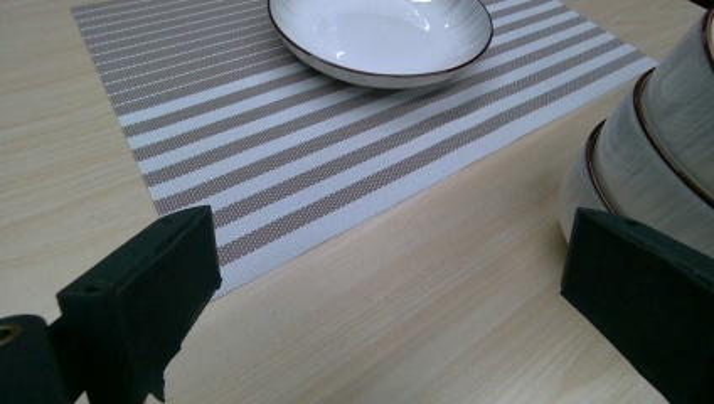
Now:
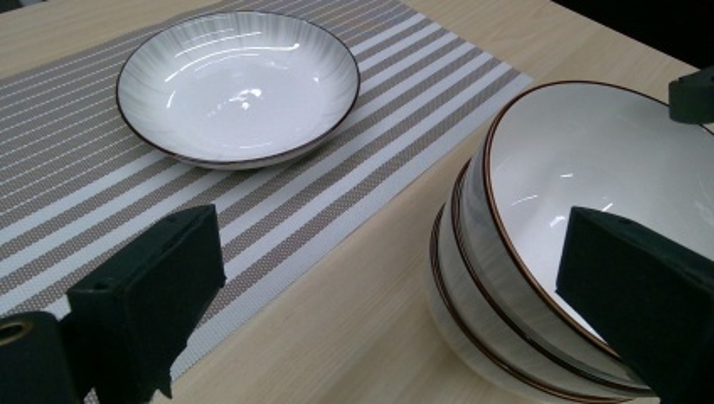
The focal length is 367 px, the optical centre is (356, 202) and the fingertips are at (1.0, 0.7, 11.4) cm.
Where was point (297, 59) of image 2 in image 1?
[424, 9]
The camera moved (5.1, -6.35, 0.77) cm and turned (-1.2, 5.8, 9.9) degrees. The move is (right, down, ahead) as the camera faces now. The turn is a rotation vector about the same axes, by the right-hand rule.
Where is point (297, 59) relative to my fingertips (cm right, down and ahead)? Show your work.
In image 1: (424, 9)
Lens distortion: small
Without the rotation = (424, 9) rotated by (1.2, -5.8, -9.9) degrees = (352, -5)
Disparity in y = -5 - 59 = -64 px
Pixels from centre = -5 - 202 = -207 px
Depth = (focal length * move down - pixels from centre * move ahead) / disparity = (367 * (-6.35) - (-207) * 0.77) / (-64) = (-2330.45 - (-159.39)) / (-64) = -2171.06 / (-64) = 33.9 cm
Right of the camera = (x - centre x) * depth / focal length = (297 - 356) * 33.9 / 367 = -5.4 cm
Down from the camera = (y - centre y) * depth / focal length = (59 - 202) * 33.9 / 367 = -13.2 cm
Offset = (right, down, depth) - fingertips = (-5.4, -13.2, 33.9) - (1.0, 0.7, 11.4) = (-6.4, -13.9, 22.5) cm
Between the fingers? no
